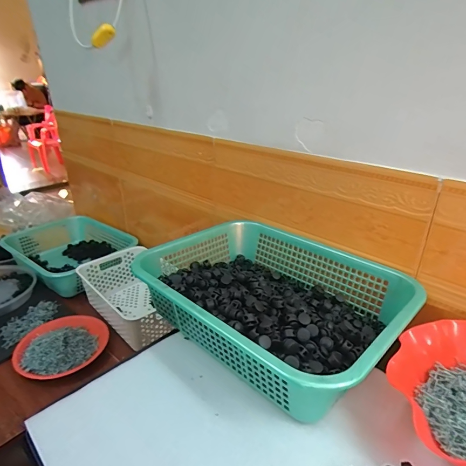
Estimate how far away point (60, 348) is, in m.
0.759
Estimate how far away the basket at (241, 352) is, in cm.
54.3
